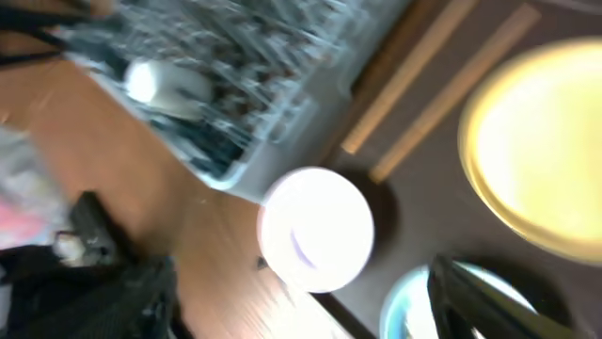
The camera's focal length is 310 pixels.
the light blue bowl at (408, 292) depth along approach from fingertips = 144 mm
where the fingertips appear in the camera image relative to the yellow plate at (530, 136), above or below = below
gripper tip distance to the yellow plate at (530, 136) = 296 mm
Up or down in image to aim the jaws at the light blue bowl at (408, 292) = down
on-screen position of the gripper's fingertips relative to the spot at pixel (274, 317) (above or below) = above
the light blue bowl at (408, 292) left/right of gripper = right
